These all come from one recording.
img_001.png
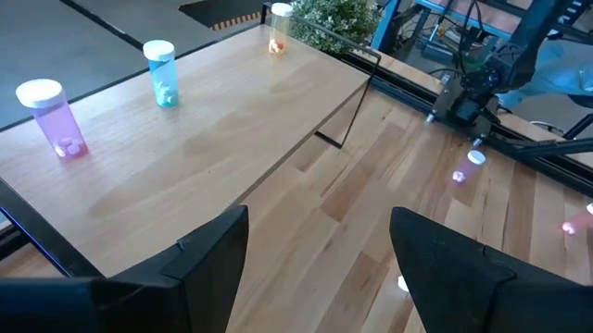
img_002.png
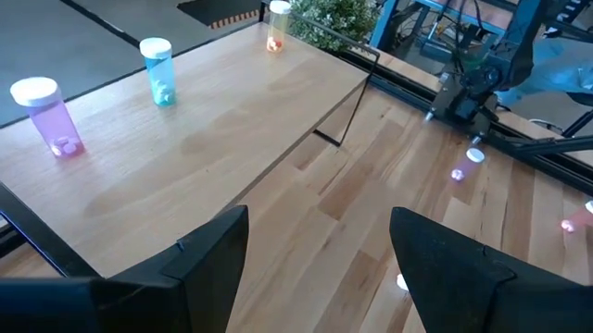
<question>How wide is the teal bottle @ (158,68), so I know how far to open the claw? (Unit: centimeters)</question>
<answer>2.5 cm</answer>
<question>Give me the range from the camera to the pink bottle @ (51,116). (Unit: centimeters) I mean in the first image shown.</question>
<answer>22.1 cm</answer>
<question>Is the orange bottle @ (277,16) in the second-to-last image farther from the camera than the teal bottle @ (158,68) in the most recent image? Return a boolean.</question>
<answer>True</answer>
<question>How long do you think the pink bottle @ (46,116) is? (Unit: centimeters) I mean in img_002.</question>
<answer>6.5 cm</answer>
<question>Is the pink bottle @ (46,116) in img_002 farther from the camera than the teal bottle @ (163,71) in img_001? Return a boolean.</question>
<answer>False</answer>
